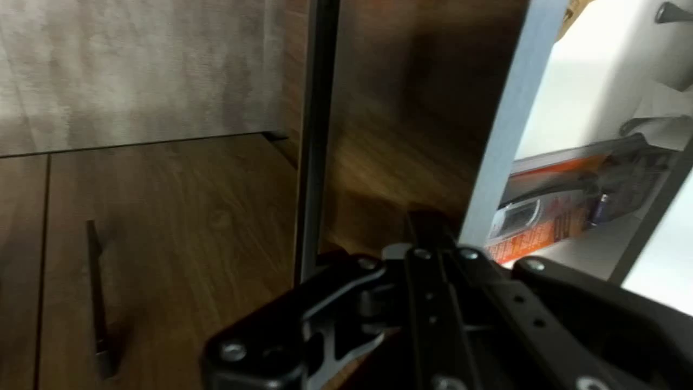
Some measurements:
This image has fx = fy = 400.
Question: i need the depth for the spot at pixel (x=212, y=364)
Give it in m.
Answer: ~0.081 m

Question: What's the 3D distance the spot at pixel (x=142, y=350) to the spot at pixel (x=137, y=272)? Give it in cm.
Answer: ~12.0 cm

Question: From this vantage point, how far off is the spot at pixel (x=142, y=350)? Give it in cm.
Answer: ~38.2 cm

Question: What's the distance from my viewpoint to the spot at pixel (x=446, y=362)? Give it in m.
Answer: ~0.073 m

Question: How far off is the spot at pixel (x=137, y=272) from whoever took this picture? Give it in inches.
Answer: ~18.6 in

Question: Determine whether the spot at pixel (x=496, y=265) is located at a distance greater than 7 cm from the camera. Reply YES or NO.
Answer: YES

